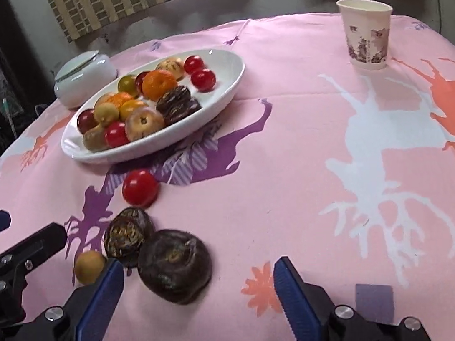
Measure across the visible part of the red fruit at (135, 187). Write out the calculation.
Real size: about 3.1 cm
Edge pixels: (122, 185), (159, 191)
Size in the image = sqrt((159 - 122)^2 + (191 - 185)^2) = 37 px
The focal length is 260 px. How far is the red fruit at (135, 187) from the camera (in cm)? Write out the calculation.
Depth = focal length * real size / size in the image = 260 * 3.1 / 37 = 21.8 cm
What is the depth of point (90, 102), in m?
0.36
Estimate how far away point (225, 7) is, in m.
0.81
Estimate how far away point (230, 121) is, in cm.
25.3
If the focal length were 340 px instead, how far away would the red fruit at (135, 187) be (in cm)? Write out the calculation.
Depth = focal length * real size / size in the image = 340 * 3.1 / 37 = 28.5 cm
